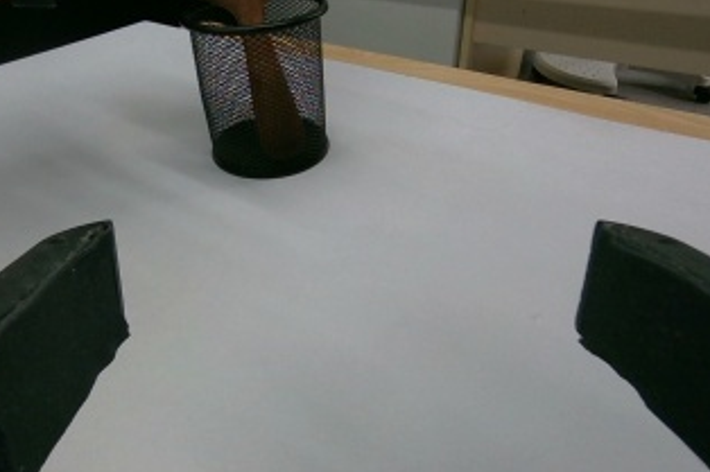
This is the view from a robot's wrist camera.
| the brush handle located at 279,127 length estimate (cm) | 8 |
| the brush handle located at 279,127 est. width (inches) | 1 |
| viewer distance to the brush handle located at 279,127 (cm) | 31 |
